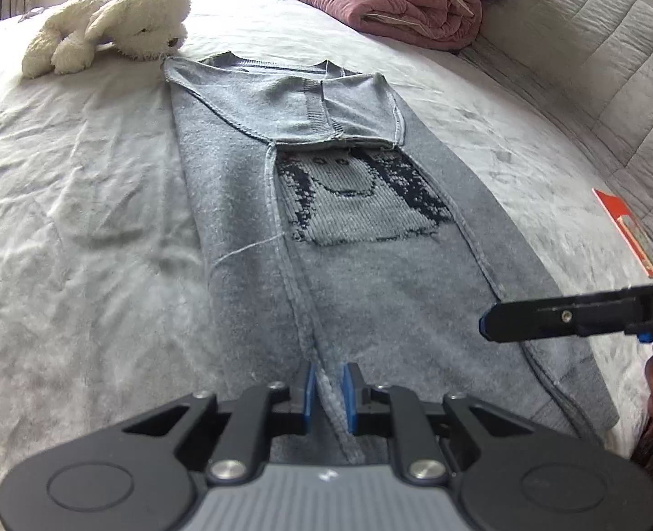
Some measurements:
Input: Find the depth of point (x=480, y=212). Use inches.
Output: 11.6 inches
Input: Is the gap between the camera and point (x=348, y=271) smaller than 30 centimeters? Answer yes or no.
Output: yes
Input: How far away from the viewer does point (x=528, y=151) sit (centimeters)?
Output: 53.4 centimeters
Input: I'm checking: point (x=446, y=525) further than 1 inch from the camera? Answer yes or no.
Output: yes
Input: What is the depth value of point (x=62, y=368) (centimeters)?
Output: 12.3 centimeters
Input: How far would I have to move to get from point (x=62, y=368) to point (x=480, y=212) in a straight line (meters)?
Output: 0.337 meters
